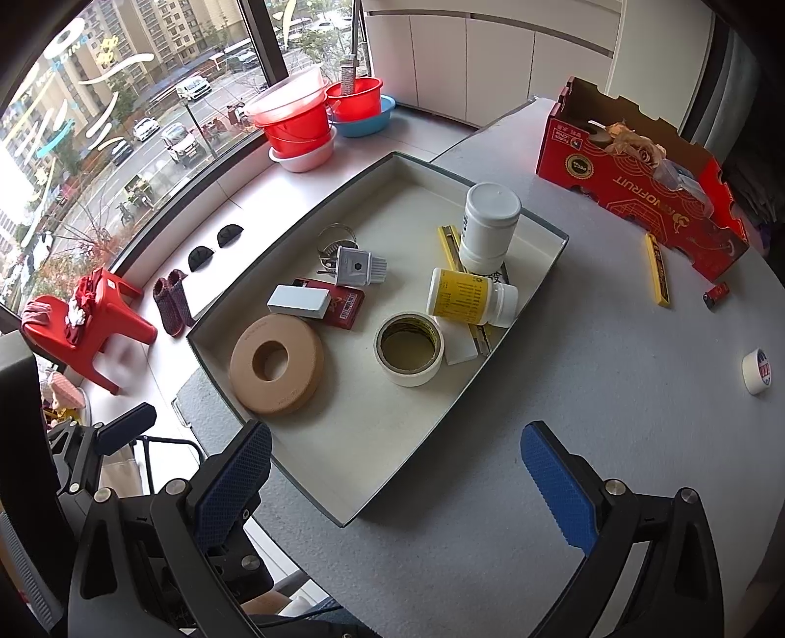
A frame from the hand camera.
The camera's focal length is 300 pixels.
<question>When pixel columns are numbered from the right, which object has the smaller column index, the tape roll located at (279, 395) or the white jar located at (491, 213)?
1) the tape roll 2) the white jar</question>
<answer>2</answer>
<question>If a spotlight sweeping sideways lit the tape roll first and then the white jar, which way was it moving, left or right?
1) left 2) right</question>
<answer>2</answer>
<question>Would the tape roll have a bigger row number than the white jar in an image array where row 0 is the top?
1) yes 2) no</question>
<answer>1</answer>
